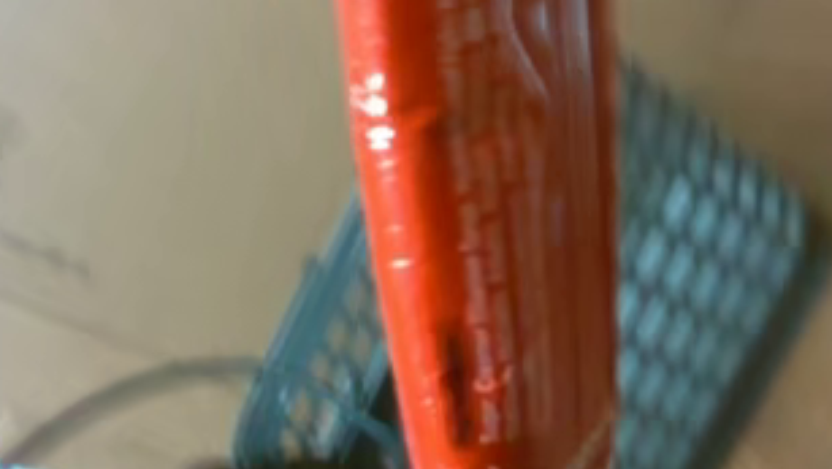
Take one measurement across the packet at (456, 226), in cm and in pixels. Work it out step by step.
Real span ≈ 2.3 cm
Opposite edges: (369, 233), (615, 216)
Apparent span = √((615 - 369)² + (233 - 216)²) = 247 px
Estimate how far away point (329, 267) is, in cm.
75.3
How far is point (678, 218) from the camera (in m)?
0.534
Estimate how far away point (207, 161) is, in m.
0.836
